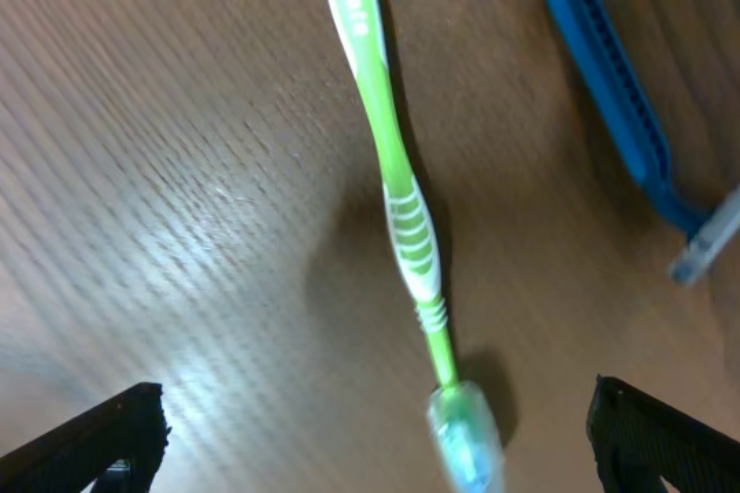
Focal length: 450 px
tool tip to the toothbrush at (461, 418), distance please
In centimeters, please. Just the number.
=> 6.6
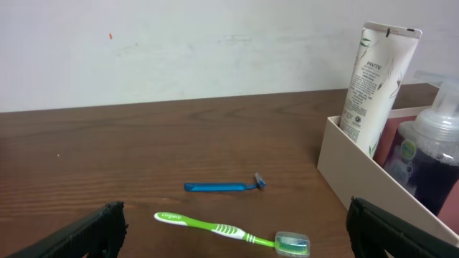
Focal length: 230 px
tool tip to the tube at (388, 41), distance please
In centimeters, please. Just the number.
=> 24.7
